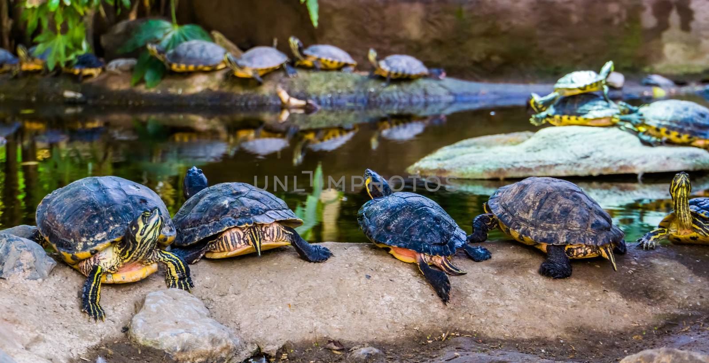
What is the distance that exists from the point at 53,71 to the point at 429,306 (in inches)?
463

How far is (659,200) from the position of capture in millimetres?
5078

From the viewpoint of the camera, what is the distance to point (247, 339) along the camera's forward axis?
106 inches

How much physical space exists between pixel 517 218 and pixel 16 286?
2.36 meters

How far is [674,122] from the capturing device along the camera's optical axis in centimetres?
612

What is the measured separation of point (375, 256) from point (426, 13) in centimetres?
1097

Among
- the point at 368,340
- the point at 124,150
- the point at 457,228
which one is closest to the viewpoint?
the point at 368,340

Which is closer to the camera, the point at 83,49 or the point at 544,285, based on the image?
the point at 544,285

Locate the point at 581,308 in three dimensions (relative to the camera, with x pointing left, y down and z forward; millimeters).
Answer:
(-1058, 590, 2969)

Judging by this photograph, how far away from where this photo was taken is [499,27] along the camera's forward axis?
1335cm

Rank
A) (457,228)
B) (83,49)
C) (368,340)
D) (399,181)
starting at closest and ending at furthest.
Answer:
1. (368,340)
2. (457,228)
3. (399,181)
4. (83,49)

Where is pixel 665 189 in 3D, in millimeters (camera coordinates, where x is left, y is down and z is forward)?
(-2663, 64, 5453)

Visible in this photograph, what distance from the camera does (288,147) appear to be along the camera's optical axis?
7359mm

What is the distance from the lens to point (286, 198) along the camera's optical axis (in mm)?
4930

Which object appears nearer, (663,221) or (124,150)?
(663,221)

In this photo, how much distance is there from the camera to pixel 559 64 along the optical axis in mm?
13531

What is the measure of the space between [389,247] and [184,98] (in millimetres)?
9035

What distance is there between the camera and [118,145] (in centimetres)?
746

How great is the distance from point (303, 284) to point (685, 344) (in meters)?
1.66

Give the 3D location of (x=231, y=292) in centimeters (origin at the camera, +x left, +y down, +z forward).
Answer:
(57, 51, 294)

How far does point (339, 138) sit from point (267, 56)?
4057mm

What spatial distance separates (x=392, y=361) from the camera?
260cm

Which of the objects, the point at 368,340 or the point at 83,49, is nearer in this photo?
the point at 368,340
